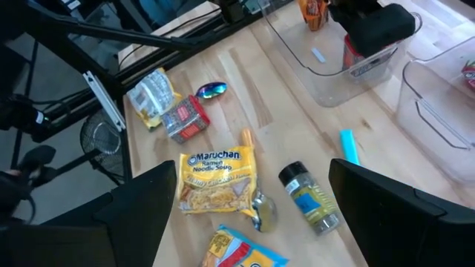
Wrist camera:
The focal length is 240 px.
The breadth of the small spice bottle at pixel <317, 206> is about 4.0 cm.
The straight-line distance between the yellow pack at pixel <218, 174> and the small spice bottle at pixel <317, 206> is 16.3 cm.
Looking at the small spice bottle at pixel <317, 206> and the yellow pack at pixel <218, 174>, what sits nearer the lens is the small spice bottle.
